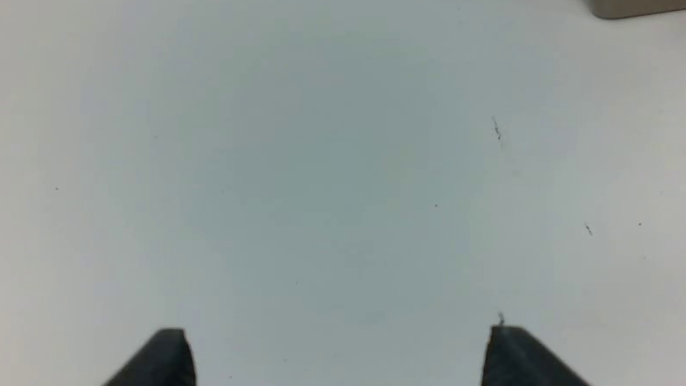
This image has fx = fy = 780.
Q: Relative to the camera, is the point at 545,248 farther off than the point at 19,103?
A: no
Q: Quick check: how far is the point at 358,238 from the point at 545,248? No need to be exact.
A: 7 centimetres
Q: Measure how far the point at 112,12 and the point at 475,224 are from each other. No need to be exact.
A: 28 centimetres
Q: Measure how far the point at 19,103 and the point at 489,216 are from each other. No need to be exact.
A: 26 centimetres
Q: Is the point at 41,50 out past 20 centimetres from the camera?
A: yes
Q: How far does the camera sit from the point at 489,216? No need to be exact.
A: 32 centimetres
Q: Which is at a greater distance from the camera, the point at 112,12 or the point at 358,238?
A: the point at 112,12
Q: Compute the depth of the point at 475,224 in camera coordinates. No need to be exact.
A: 32 centimetres
